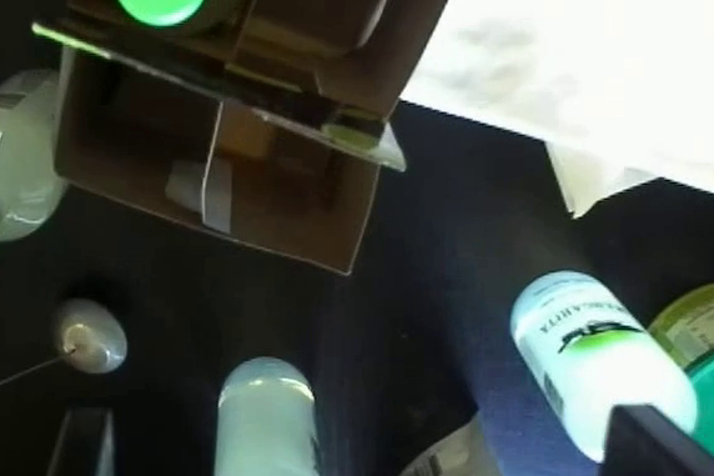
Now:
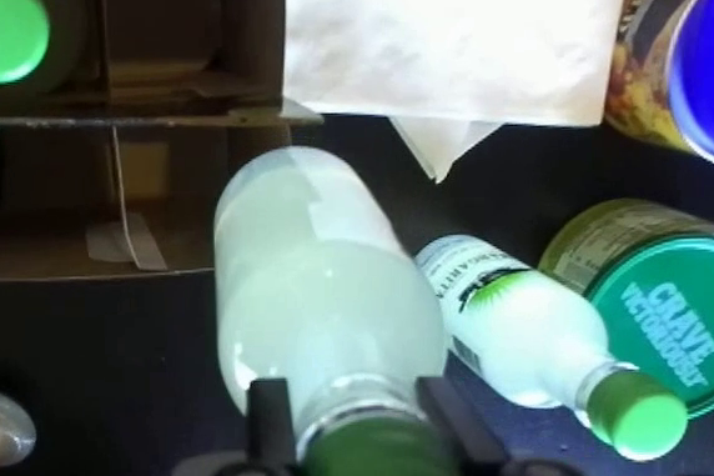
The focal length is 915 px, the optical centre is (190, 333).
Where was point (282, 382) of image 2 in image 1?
moved
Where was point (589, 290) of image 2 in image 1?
[694, 365]
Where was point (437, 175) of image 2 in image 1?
[576, 210]
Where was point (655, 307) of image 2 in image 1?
out of view
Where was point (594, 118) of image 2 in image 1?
out of view
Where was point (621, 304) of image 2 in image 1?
out of view
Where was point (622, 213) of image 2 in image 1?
out of view
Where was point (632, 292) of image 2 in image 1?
out of view
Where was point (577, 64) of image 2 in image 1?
out of view
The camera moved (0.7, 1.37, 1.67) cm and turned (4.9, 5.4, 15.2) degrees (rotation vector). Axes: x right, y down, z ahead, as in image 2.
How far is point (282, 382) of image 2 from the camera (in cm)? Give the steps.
Same point in image 1: it moved, so can't triangulate
Depth ≈ 16.1 cm
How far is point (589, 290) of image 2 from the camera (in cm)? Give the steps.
Same point in image 1: (694, 365)
Lens distortion: small
Without the rotation = (694, 365) rotated by (-4.9, -5.4, -15.2) degrees = (589, 323)
Disparity in y = 323 - 290 = 33 px
Pixels from centre = 323 - 333 = -10 px
Depth = (focal length × move down - pixels from centre × move ahead) / disparity = (915 × 1.37 - (-10) × 1.67) / 33 = (1253.55 - (-16.7)) / 33 = 1270.25 / 33 = 38.5 cm
